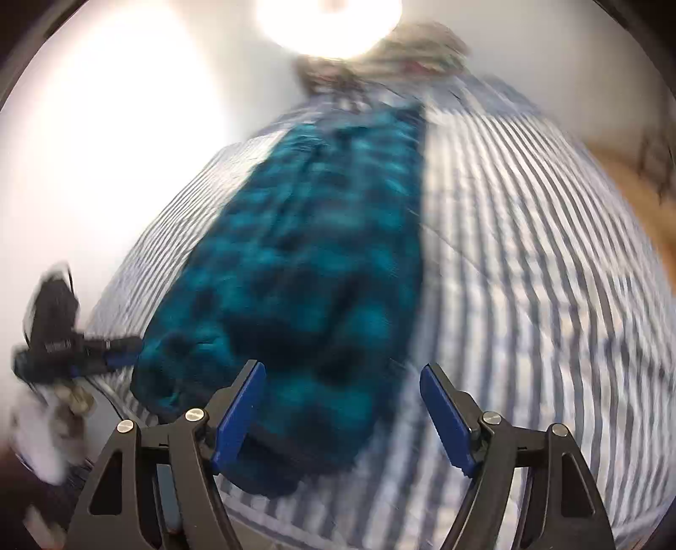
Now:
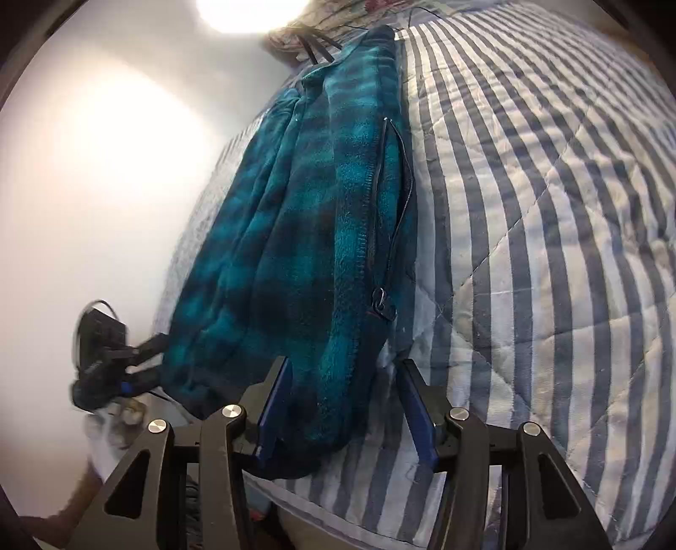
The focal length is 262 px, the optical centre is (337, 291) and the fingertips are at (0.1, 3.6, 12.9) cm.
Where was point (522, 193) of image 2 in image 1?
[501, 313]
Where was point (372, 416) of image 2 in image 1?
[362, 455]
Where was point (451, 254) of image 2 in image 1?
[438, 345]
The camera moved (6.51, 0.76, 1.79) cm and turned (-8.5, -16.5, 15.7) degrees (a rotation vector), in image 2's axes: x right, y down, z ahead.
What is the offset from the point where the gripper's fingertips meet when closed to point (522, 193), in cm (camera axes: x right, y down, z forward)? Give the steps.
Same point in image 1: (501, 313)
Lens distortion: large, but it has little effect on this depth
Without the rotation = (501, 313) rotated by (8.5, 16.5, -15.7) degrees = (630, 204)
Disparity in x = 630 − 522 = 108 px
Pixels from centre = 630 − 337 = 293 px
Depth = (focal length × move right − pixels from centre × move ahead) / disparity = (262 × 6.51 − 293 × 1.79) / 108 = (1705.62 − 524.47) / 108 = 1181.15 / 108 = 10.9 cm
Right of the camera ≈ 10.1 cm
Down from the camera ≈ -5.4 cm
Offset = (right, down, depth) − fingertips = (10.1, -5.4, 10.9) − (0.1, 3.6, 12.9) = (10.0, -9.0, -2.0) cm
Would closing now pinch that exact spot? no
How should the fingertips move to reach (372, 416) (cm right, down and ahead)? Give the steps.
Same point in image 1: (362, 455)
Lens distortion: too large to triangulate
Depth by eye ≈ 13.7 cm
Right of the camera ≈ 2.0 cm
Down from the camera ≈ 7.1 cm
Offset = (right, down, depth) − fingertips = (2.0, 7.1, 13.7) − (0.1, 3.6, 12.9) = (1.9, 3.5, 0.8) cm
Would closing now pinch that exact spot? no
